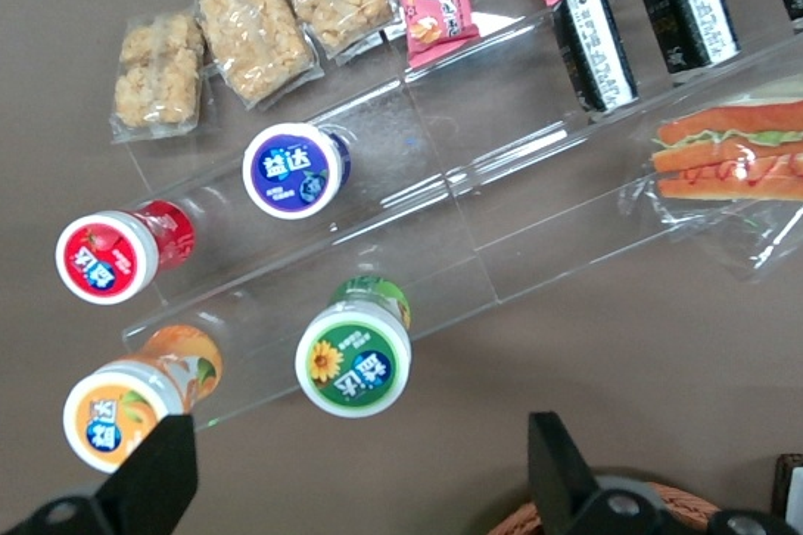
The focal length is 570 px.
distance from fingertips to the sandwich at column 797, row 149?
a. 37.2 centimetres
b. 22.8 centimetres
b.
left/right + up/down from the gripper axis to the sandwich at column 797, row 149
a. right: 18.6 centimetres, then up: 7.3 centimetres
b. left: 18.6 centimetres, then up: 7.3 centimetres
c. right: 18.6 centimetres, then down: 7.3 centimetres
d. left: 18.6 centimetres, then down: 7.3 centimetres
a.
